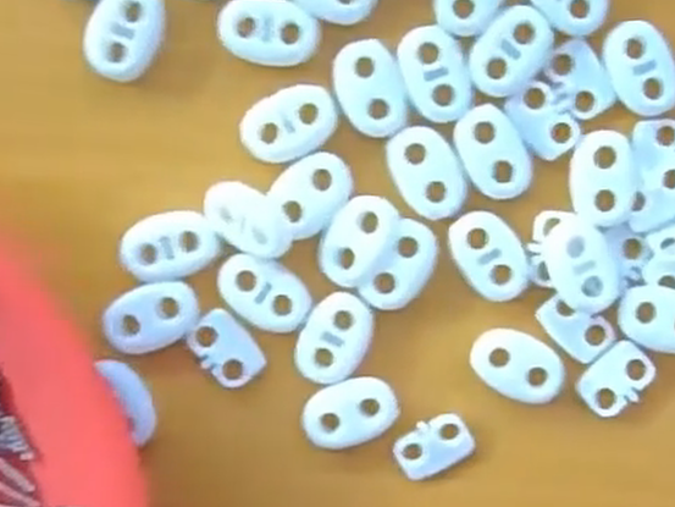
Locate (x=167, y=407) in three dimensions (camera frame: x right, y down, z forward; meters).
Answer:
(-0.039, 0.037, 0.245)

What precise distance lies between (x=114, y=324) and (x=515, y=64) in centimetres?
11.3

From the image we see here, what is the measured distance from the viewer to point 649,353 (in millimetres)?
226

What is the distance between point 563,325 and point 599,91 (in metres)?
0.057

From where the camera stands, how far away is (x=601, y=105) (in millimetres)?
224

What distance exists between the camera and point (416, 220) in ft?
0.752

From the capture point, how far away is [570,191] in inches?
8.86

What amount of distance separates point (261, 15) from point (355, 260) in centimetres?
6.1

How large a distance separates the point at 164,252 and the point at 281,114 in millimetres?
42

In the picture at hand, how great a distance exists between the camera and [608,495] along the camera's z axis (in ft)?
0.776

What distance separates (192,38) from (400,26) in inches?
1.92

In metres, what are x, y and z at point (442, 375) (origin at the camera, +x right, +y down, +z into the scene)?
(0.027, 0.029, 0.236)

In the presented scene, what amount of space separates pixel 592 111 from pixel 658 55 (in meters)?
0.020

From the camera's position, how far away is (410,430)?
0.237 metres

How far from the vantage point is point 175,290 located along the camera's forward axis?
240 mm

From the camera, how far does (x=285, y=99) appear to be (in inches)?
9.12

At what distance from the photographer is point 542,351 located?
22.9cm

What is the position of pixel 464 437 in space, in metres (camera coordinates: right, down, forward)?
(0.032, 0.045, 0.236)
